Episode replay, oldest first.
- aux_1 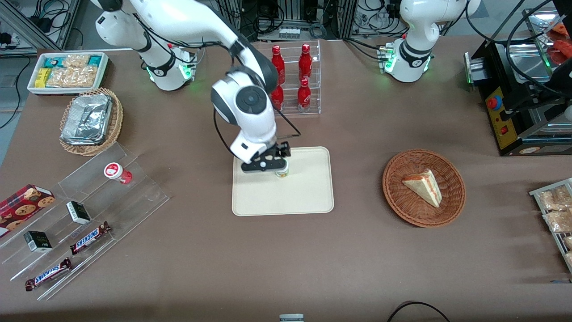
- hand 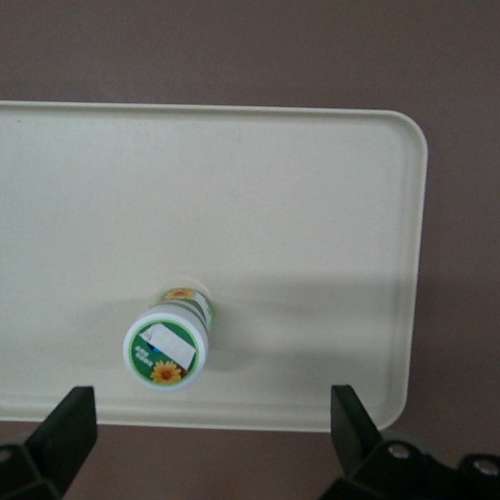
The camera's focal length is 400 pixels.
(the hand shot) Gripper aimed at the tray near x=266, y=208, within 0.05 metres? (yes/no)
no
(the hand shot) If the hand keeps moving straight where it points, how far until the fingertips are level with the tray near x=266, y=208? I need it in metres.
0.187 metres
